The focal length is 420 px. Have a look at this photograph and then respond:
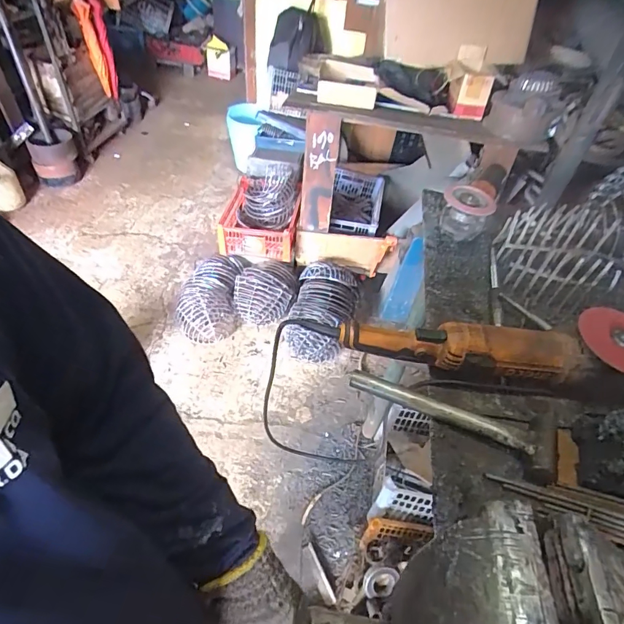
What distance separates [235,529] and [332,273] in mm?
1429

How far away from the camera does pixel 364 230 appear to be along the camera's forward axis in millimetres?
1797

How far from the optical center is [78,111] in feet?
7.375

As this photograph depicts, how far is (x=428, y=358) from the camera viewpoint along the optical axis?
1.761ft

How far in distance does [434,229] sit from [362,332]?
1.147 ft

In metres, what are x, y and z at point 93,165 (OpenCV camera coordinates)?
(-1.228, -0.824, 2.384)

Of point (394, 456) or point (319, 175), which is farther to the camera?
point (319, 175)

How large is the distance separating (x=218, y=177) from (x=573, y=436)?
236.3 centimetres

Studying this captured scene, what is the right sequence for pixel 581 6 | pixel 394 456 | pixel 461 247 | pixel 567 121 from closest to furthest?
pixel 461 247
pixel 394 456
pixel 567 121
pixel 581 6

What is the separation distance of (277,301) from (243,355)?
0.249 meters

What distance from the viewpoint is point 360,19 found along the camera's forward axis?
1.893 meters

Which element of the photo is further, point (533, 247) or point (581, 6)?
point (581, 6)

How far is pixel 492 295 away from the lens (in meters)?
0.648

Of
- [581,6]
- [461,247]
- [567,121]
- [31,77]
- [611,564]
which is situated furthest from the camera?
[31,77]

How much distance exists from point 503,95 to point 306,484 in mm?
1471

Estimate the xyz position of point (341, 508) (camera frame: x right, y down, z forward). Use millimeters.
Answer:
(88, 596, 1284)

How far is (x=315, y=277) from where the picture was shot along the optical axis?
1.759 meters

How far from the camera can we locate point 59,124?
2230 mm

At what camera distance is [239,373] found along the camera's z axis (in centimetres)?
159.4

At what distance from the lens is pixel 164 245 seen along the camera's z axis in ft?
6.683

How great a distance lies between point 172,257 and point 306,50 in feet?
3.924

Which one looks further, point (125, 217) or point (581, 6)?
point (125, 217)

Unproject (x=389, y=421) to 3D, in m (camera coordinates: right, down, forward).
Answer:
(0.246, 0.350, 1.354)
